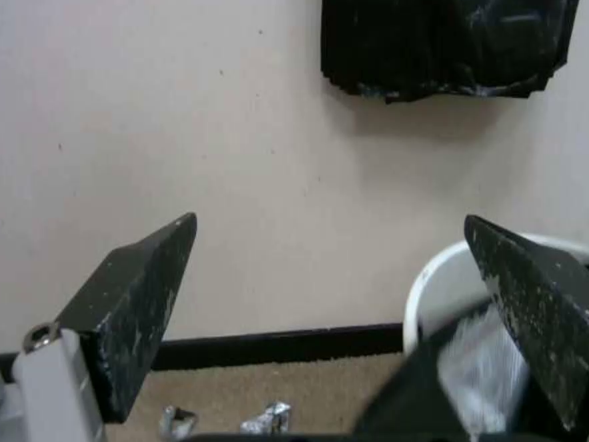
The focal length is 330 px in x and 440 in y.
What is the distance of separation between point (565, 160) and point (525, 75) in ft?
0.68

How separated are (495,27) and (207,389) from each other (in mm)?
644

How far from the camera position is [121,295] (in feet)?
0.27

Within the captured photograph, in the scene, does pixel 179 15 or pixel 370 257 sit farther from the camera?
pixel 370 257

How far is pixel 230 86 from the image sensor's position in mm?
500

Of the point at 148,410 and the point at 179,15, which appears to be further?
the point at 148,410

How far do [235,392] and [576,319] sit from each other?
0.62m

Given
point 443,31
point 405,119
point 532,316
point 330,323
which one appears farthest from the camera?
point 330,323

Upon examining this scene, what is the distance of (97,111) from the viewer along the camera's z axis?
0.51 meters

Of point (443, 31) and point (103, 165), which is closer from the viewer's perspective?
point (443, 31)

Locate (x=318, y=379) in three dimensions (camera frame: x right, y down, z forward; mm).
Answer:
(47, 233, 636)

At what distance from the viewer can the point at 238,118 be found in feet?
1.70

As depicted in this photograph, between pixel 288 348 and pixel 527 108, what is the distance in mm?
535

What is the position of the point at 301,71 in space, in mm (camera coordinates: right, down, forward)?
(11, -170, 495)

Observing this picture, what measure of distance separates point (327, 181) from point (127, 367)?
490 millimetres

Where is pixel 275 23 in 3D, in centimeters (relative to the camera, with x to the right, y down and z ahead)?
(-2.8, -21.4, 47.3)

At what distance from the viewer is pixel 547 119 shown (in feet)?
1.72

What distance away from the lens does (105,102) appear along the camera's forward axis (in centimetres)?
50.5

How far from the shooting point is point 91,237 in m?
0.58

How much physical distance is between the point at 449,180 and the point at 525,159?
0.427ft

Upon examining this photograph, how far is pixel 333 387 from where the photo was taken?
2.039 ft

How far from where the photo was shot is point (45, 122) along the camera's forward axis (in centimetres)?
51.2

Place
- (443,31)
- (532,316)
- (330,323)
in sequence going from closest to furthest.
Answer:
(532,316) → (443,31) → (330,323)
